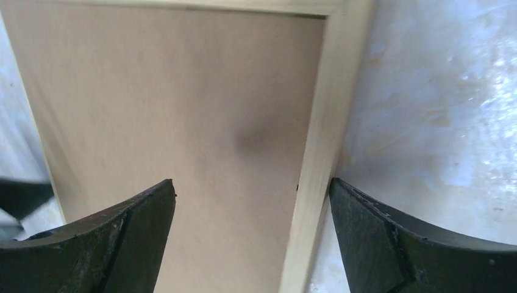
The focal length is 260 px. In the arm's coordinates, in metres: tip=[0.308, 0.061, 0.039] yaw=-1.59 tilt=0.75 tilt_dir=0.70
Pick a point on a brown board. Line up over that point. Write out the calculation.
Brown board: at (169, 91)
Spot straight below the gripper: (269, 171)
Gap right in the picture ~ -0.082 m
Gap up in the picture ~ 0.044 m
Picture right, in the arm's axes = (cos(yaw), sin(yaw)) = (cos(-1.59), sin(-1.59)) = (-0.019, -1.000)
Picture up, in the arm's axes = (-sin(yaw), cos(yaw)) = (1.000, -0.019)
Move = gap right * picture right + gap up * picture up = -0.082 * (-0.019, -1.000) + 0.044 * (1.000, -0.019) = (0.046, 0.081) m
New position = tip + move = (0.308, 0.061) + (0.046, 0.081) = (0.354, 0.142) m
Distance to move = sqrt(0.046**2 + 0.081**2) = 0.093 m
Lined up already (within 0.02 m)? 0.093 >= 0.02, so no
